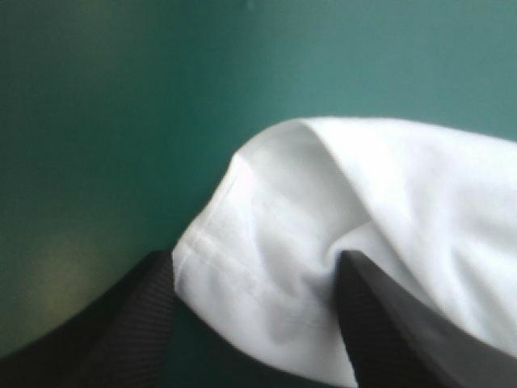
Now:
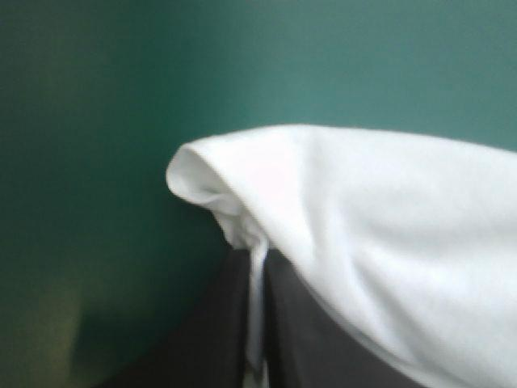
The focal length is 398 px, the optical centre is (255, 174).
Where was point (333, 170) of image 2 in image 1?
[449, 166]
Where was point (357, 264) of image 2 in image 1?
[457, 256]
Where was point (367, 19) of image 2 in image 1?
[490, 39]
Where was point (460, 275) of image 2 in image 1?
out of view
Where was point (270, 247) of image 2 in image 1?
[376, 226]
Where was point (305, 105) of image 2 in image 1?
[421, 105]
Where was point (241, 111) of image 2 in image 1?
[362, 99]
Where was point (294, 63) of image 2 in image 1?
[417, 65]
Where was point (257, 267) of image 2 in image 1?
moved
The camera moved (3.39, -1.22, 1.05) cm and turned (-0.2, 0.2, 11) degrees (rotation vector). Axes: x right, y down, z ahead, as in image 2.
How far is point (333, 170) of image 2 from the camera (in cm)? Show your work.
Same point in image 1: (449, 166)
Lens distortion: small
Corrected for the turn = (449, 166) rotated by (0.2, -0.2, -11) degrees = (442, 128)
Disparity in x = 442 - 333 = 109 px
Pixels from centre = 442 - 255 = 187 px
Depth = (focal length * move right - pixels from centre * move ahead) / disparity = (398 * 3.39 - 187 * 1.05) / 109 = (1349.22 - 196.35) / 109 = 1152.87 / 109 = 10.6 cm
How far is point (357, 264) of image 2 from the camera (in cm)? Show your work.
Same point in image 1: (457, 256)
Lens distortion: small
Corrected for the turn = (457, 256) rotated by (0.2, -0.2, -11) degrees = (467, 215)
Disparity in x = 467 - 357 = 110 px
Pixels from centre = 467 - 255 = 212 px
Depth = (focal length * move right - pixels from centre * move ahead) / disparity = (398 * 3.39 - 212 * 1.05) / 110 = (1349.22 - 222.6) / 110 = 1126.62 / 110 = 10.2 cm
